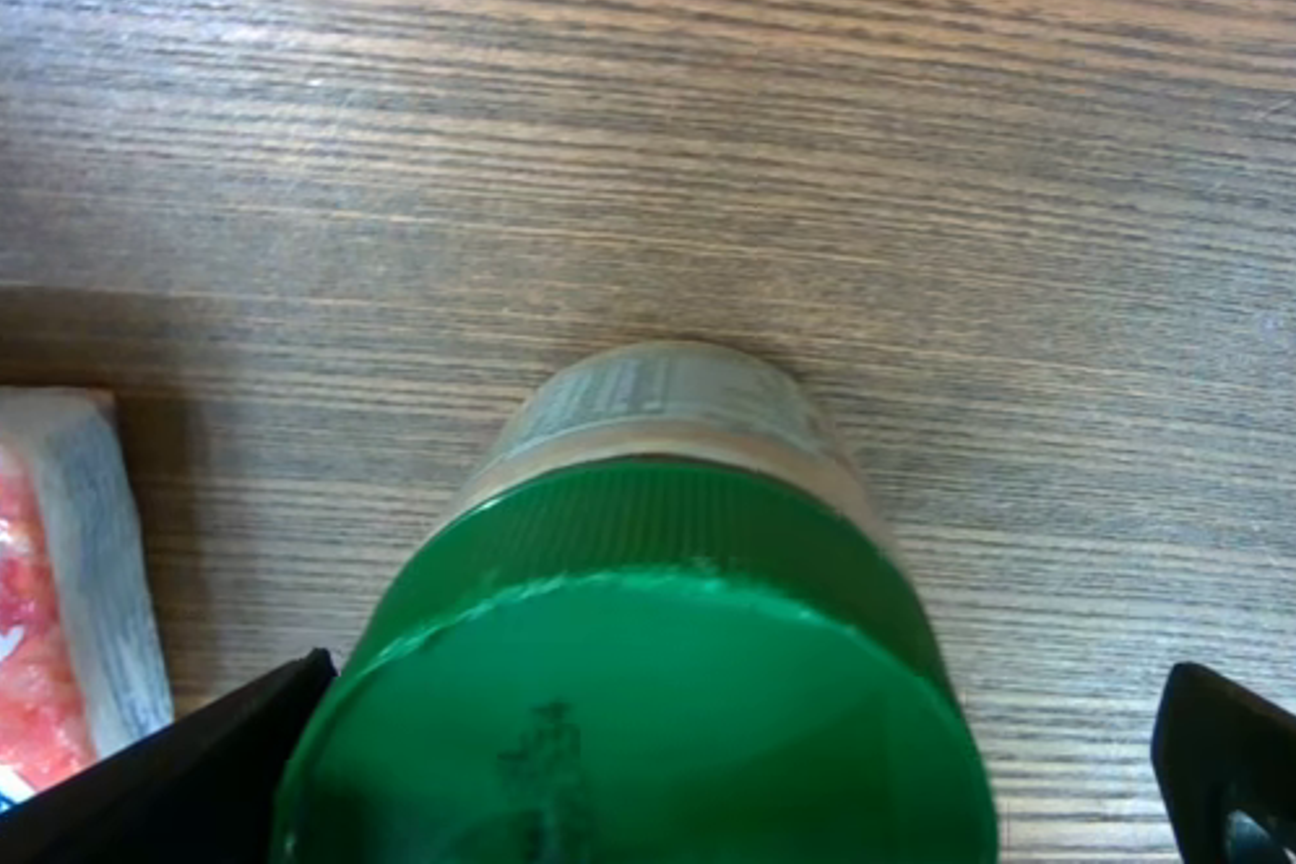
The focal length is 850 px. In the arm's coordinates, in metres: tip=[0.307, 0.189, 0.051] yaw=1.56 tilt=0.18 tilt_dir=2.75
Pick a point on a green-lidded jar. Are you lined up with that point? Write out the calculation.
Green-lidded jar: at (638, 690)
Spot straight below the gripper: (747, 703)
Offset right in the picture ≈ -0.010 m
Offset up in the picture ≈ 0.017 m
Picture right, in the arm's axes = (cos(yaw), sin(yaw)) = (cos(1.56), sin(1.56)) = (0.011, 1.000)
Picture up, in the arm's axes = (-sin(yaw), cos(yaw)) = (-1.000, 0.011)
Move = offset right × picture right + offset up × picture up = -0.010 × (0.011, 1.000) + 0.017 × (-1.000, 0.011) = (-0.017, -0.010) m
Target = tip + move = (0.307, 0.189) + (-0.017, -0.010) = (0.290, 0.179) m
Length of the move = √((-0.017)² + (-0.010)²) = 0.01972 m
Lined up (within 0.02 m)? 0.01972 < 0.02, so yes
